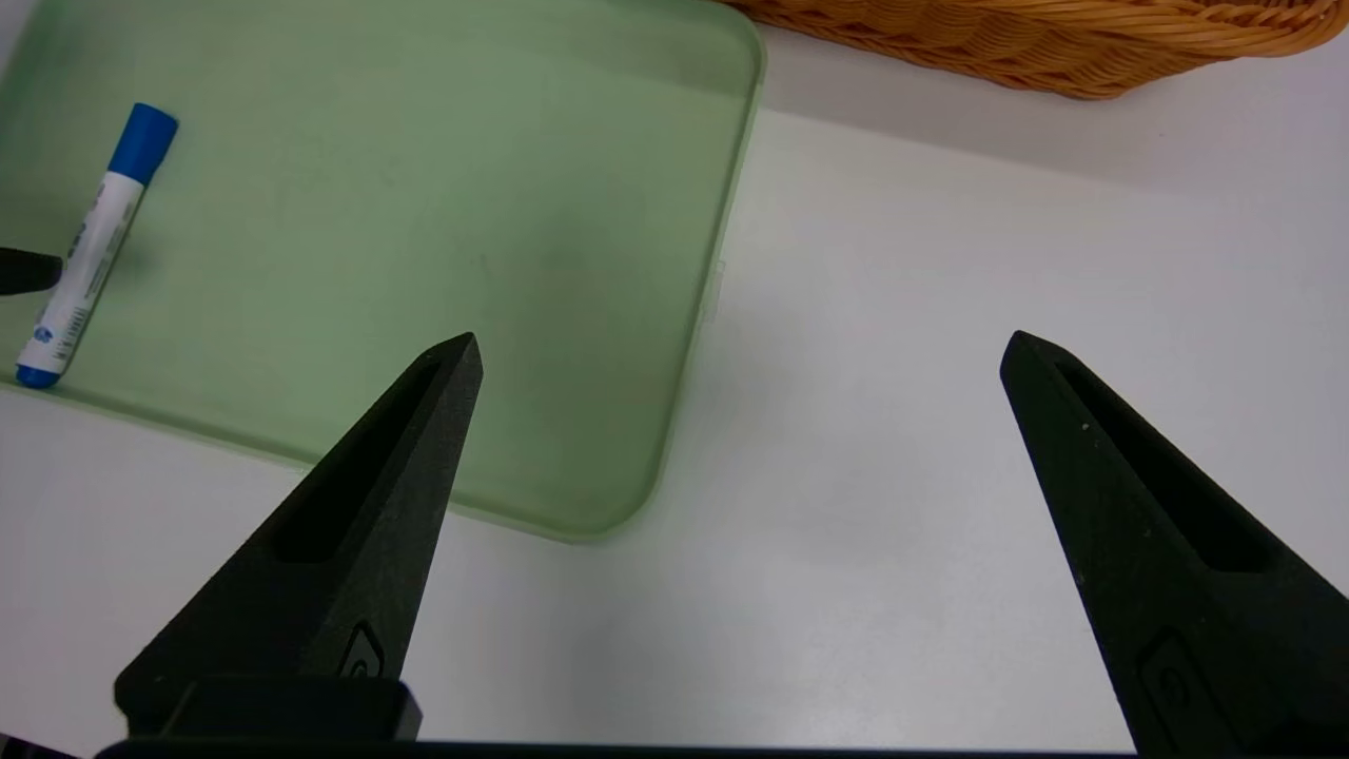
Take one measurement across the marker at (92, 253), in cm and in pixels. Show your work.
Physical size ≈ 14.6 cm
Edge pixels: (31, 387), (159, 110)
Apparent size = sqrt((159 - 31)^2 + (387 - 110)^2) = 305 px
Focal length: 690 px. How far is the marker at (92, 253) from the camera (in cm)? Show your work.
Depth = focal length * physical size / apparent size = 690 * 14.6 / 305 = 33.0 cm
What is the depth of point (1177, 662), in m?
0.073
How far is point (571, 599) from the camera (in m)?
0.296
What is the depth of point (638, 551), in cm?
29.9
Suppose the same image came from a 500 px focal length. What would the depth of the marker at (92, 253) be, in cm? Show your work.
Depth = focal length * physical size / apparent size = 500 * 14.6 / 305 = 23.9 cm
